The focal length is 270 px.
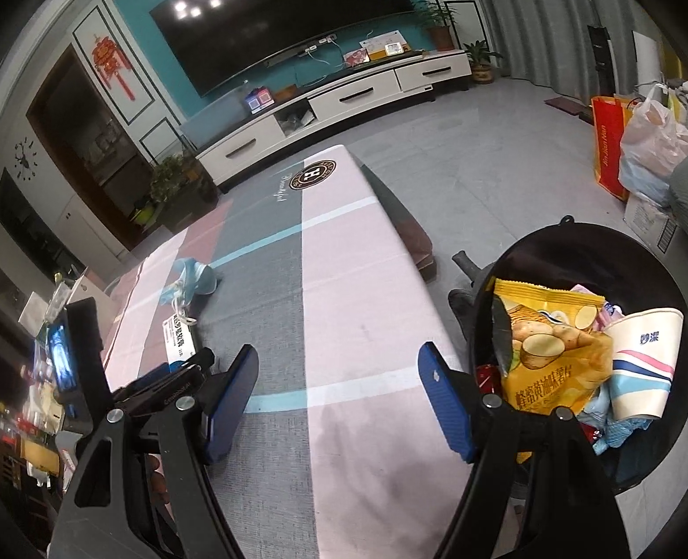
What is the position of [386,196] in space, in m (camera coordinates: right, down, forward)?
(0.088, -0.170, 0.536)

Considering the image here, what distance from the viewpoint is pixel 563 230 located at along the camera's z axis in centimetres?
17.5

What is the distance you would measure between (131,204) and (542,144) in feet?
12.434

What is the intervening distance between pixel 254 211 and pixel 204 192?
58.38 inches

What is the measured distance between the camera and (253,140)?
5.048 ft

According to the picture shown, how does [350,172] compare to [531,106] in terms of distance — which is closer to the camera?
[350,172]

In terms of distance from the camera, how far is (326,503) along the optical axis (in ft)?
0.437

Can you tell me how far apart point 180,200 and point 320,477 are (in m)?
1.864

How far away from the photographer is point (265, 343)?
0.236 meters

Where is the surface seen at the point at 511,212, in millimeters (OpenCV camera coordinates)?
(542, -214, 739)

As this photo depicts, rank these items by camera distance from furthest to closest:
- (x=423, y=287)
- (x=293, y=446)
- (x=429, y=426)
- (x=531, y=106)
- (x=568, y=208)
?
1. (x=531, y=106)
2. (x=568, y=208)
3. (x=423, y=287)
4. (x=293, y=446)
5. (x=429, y=426)

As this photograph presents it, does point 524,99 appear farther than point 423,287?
Yes

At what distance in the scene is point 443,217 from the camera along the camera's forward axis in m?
0.839

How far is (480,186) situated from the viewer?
2.829 ft

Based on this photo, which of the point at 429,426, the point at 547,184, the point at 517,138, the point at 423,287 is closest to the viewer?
the point at 429,426

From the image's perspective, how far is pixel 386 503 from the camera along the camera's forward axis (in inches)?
4.83

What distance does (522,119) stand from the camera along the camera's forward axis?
1.056 meters

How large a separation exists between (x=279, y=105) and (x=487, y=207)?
137.1cm

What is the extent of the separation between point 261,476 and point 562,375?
239 millimetres

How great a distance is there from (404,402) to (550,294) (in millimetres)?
144

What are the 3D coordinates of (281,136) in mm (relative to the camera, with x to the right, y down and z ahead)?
(-405, -935, 1564)

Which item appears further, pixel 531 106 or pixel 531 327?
pixel 531 106

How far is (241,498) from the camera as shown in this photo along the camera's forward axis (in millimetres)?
149
